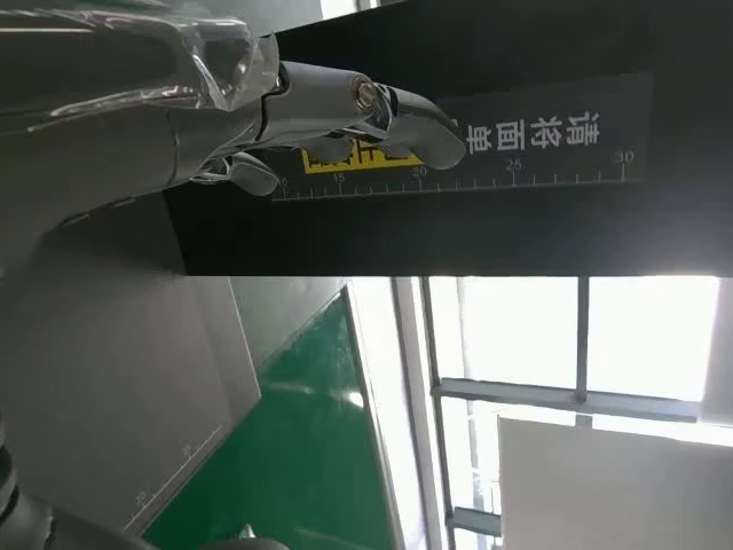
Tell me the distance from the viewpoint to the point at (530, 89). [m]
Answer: 0.199
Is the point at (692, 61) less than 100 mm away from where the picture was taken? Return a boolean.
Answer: false
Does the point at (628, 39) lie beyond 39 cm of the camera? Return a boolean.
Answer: false
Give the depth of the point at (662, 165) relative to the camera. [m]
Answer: 0.195
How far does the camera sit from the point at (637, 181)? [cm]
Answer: 19.9
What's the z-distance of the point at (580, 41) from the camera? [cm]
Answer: 18.8
